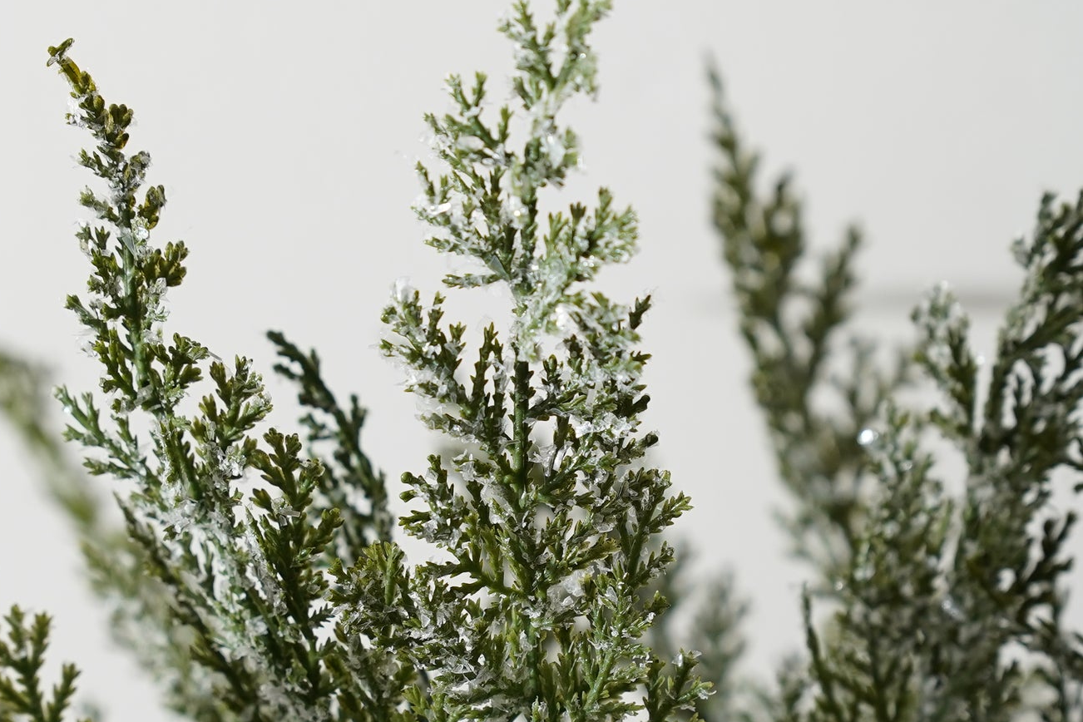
### depth from camera for the frosted evergreen sprig at [802, 343]
Report lengths in centimetres. Roughly is fine. Digits only.
32

### If I'm looking through this camera, how far away is the point at [40, 415] in centimetres? Roughly is fine. Digits only.
32

### camera distance: the point at [964, 721] less than the point at [116, 271]?
No

### Camera distance of the point at [1031, 304] in centimetres? Roughly is fine. Digits only.
25

